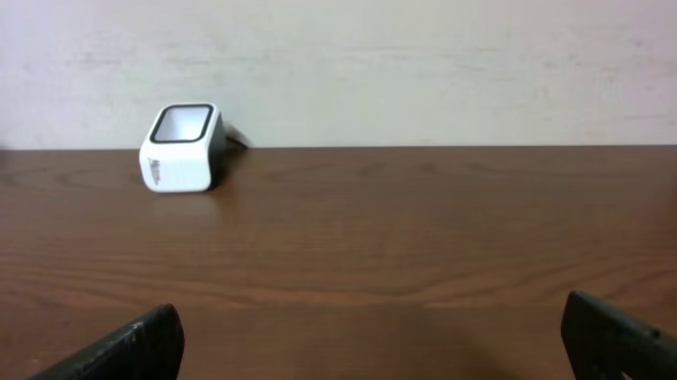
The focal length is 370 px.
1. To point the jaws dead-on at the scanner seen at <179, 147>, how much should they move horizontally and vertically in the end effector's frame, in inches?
left 9.1 in, down 2.5 in
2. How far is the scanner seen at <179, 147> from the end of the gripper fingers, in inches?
approx. 17.3 in
